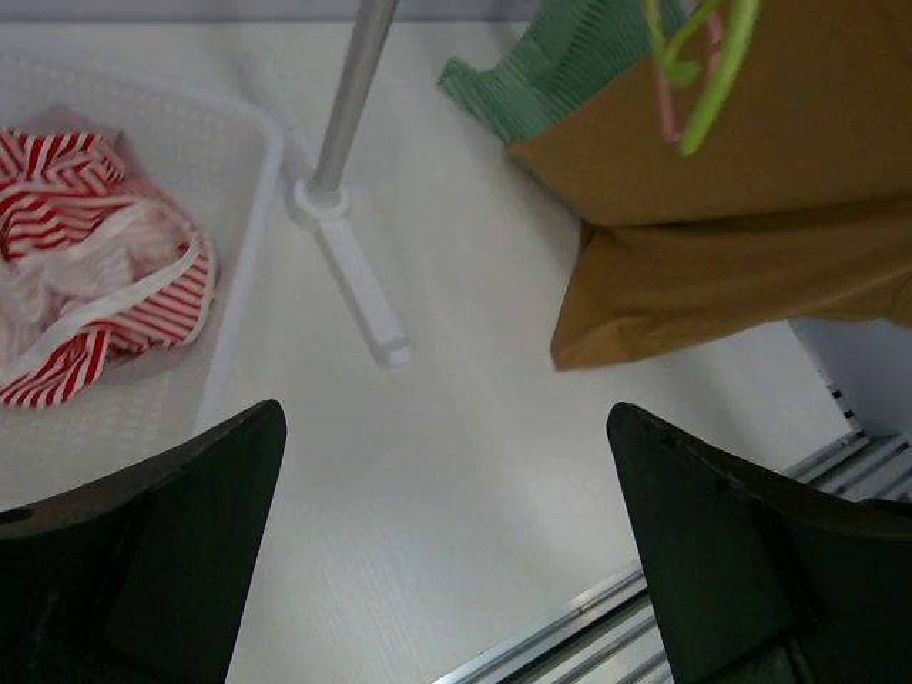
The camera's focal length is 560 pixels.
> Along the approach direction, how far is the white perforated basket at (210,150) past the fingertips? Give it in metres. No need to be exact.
0.36
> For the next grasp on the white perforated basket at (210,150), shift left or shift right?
left
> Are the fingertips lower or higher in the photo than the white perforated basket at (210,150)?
lower
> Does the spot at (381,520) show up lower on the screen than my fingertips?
yes
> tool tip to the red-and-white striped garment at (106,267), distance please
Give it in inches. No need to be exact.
13
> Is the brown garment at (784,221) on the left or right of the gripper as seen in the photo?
right
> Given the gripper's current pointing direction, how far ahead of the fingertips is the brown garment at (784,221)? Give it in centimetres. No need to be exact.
29
